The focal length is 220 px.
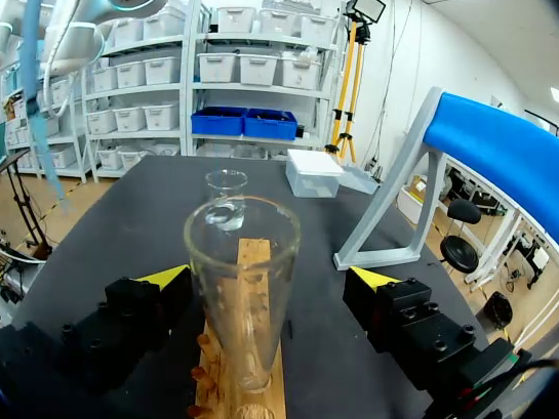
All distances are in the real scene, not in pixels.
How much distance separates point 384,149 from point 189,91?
2240 mm

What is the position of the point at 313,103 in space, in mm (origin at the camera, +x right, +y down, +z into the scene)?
(360, -1085, 2032)

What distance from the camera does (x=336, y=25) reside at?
1213mm

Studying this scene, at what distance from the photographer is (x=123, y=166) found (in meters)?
1.702

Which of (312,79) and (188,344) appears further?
(312,79)

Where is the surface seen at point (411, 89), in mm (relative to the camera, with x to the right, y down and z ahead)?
(1641, -1415, 1973)

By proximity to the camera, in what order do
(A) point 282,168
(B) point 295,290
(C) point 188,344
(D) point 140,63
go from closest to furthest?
(C) point 188,344 → (B) point 295,290 → (A) point 282,168 → (D) point 140,63

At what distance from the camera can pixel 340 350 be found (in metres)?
0.195

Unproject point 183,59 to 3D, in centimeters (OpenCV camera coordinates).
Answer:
(-74.1, -114.7, 125.4)

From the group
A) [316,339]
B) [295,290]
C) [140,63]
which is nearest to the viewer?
[316,339]

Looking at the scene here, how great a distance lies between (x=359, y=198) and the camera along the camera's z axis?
1.600ft

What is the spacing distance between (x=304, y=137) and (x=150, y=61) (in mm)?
1498

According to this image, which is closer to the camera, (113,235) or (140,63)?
(113,235)

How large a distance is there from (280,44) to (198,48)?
0.711 m

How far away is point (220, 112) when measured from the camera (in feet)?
6.283

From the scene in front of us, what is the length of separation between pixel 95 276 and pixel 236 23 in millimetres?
1738

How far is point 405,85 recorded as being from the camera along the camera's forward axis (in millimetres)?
1944

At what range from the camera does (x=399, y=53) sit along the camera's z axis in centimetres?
172.5

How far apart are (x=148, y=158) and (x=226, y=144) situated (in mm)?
1475

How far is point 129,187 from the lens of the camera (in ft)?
1.344

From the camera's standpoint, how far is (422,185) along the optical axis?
1.753m

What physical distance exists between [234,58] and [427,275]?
1659mm

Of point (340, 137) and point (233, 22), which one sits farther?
point (340, 137)
